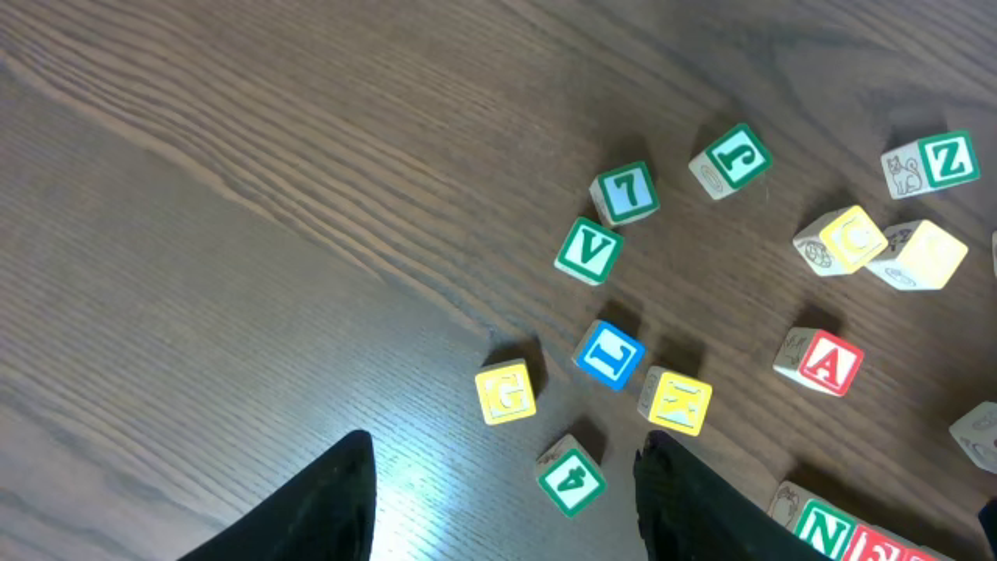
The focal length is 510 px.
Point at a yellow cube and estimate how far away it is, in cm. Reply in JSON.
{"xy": [507, 399], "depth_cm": 29.1}
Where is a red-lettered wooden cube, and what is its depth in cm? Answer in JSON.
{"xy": [818, 359], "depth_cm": 28.6}
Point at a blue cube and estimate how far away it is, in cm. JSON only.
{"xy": [611, 351], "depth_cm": 29.0}
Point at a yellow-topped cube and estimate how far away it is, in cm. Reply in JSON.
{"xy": [915, 265], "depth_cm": 28.6}
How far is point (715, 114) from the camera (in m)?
0.325
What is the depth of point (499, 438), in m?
0.320
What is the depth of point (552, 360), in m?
0.321
